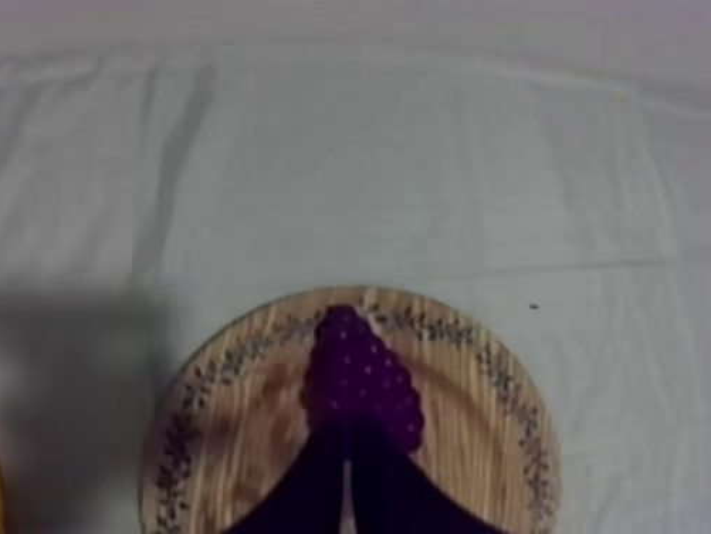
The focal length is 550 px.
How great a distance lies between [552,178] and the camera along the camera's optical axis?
489 mm

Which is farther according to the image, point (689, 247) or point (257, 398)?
point (689, 247)

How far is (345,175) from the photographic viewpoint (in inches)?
18.29

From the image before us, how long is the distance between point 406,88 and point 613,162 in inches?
8.72

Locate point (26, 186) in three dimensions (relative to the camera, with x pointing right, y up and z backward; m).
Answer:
(-0.281, 0.070, -0.406)

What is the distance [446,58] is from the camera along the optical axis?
48.9cm

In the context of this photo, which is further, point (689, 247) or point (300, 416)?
point (689, 247)

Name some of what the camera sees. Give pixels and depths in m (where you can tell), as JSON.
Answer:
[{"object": "grapes", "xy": [359, 372]}, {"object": "board", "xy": [498, 412], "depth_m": 0.414}]

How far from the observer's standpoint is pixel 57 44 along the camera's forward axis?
0.402m

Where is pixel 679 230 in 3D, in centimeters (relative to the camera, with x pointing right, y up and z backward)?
(33.5, 3.8, -49.6)

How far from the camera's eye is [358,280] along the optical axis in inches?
17.28

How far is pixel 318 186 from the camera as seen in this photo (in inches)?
18.01

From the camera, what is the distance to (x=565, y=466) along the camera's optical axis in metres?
0.407

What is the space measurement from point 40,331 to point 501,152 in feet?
1.408

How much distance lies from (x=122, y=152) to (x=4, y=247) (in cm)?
13.1

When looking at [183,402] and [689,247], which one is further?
[689,247]

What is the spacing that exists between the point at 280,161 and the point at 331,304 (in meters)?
0.131

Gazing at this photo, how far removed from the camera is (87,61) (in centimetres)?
42.8
